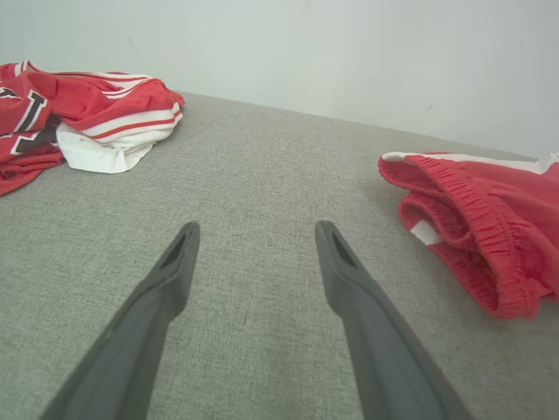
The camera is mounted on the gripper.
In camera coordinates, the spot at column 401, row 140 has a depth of 367 mm.
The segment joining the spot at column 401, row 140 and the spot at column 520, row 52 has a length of 347 mm.
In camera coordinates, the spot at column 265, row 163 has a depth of 264 mm.
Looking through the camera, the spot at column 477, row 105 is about 557 mm away.
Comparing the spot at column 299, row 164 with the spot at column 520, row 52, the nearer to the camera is the spot at column 299, row 164.
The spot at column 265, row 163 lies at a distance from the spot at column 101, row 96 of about 162 mm.
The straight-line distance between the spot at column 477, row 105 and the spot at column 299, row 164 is 481 mm.
